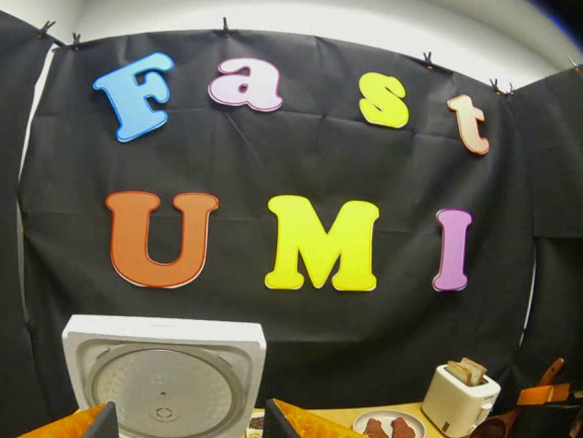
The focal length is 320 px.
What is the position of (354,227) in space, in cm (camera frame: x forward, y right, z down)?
(91.0, 18.5, 2.3)

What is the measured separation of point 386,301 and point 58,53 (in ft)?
4.783

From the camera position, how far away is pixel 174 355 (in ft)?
0.944

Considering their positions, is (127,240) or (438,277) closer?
(127,240)

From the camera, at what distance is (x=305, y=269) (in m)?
0.874

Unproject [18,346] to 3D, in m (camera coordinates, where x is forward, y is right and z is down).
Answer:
(0.578, -0.766, 0.396)

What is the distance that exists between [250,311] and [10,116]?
0.981m

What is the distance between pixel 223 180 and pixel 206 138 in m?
0.155

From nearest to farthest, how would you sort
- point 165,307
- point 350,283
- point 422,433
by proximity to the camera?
point 422,433
point 165,307
point 350,283

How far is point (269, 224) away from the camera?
87.5cm

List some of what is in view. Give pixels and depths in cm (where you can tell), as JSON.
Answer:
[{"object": "plate", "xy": [386, 422], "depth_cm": 60.1}, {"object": "spoon", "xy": [492, 432]}]

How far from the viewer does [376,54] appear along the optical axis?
99.0 centimetres

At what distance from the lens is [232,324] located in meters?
0.327

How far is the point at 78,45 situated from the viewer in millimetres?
804

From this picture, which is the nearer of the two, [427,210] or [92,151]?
[92,151]

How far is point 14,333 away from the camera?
576mm

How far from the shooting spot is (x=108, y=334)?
0.261 m

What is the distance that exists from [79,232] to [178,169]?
35.2 cm
